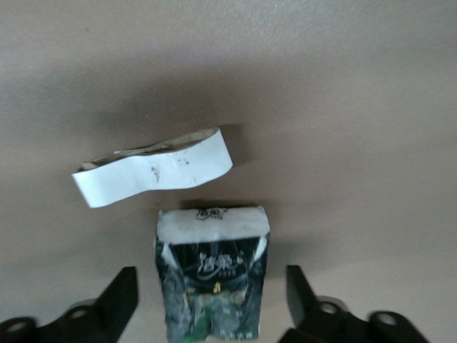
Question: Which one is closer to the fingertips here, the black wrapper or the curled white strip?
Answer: black wrapper

